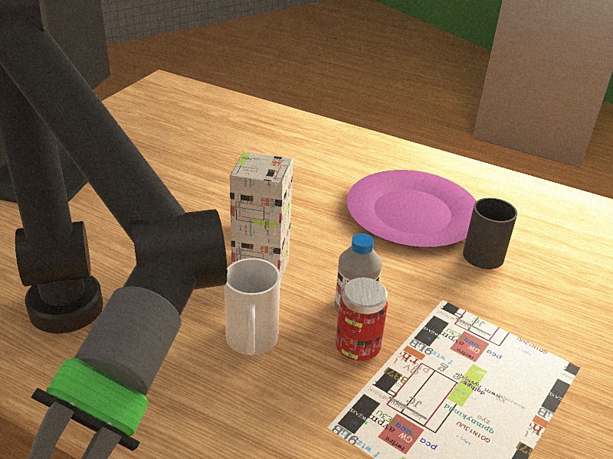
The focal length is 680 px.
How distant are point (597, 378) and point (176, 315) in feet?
1.968

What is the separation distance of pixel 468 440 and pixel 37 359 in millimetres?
556

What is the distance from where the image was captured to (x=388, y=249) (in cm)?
111.7

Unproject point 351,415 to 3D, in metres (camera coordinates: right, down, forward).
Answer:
(0.055, 0.229, 0.845)

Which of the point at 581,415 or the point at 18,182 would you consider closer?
the point at 18,182

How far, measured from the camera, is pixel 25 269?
866 millimetres

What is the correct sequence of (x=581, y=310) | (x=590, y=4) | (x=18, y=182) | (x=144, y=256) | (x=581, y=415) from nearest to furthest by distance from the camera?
1. (x=144, y=256)
2. (x=18, y=182)
3. (x=581, y=415)
4. (x=581, y=310)
5. (x=590, y=4)

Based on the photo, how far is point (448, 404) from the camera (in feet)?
2.842

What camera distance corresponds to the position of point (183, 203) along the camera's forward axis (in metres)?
1.193

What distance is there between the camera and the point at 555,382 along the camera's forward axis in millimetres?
903

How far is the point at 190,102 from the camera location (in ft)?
4.924

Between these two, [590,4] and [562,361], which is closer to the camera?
[562,361]

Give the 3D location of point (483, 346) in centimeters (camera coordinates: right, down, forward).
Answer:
(24.5, 16.3, 95.0)

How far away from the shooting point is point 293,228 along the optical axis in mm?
1150

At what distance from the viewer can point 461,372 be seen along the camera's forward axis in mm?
909

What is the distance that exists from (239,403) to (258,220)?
0.256m

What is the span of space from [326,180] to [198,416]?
572 millimetres

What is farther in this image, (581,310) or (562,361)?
(581,310)

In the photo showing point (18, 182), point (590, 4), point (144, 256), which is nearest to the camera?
point (144, 256)

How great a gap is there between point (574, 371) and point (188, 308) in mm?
538

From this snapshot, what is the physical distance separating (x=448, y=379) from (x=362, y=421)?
0.139m

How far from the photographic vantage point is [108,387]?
0.565 m

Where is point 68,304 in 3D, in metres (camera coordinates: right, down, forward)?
(-0.323, 0.101, 0.928)
